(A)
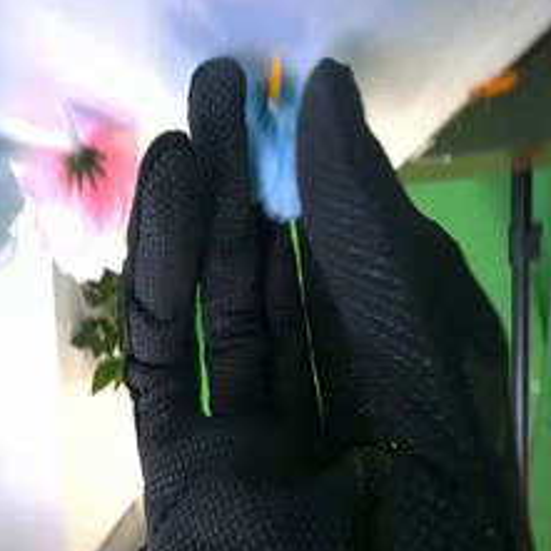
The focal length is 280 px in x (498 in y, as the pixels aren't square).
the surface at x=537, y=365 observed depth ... 107.5cm
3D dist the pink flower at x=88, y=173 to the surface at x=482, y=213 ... 127.0cm
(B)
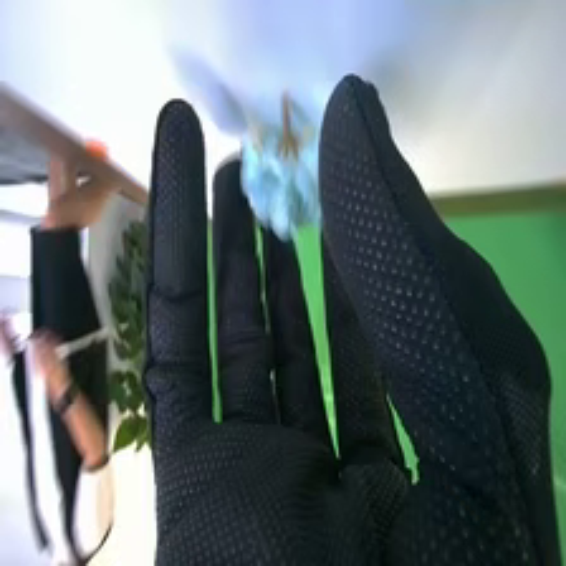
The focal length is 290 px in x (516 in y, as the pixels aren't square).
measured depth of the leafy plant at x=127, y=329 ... 250.1cm
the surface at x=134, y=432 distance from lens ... 248.6cm
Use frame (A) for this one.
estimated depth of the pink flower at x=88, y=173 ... 12.6cm
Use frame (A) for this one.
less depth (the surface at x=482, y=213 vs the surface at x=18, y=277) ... the surface at x=482, y=213
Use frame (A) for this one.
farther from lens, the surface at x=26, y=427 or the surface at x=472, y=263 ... the surface at x=26, y=427
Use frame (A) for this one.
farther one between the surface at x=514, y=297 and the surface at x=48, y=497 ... the surface at x=48, y=497
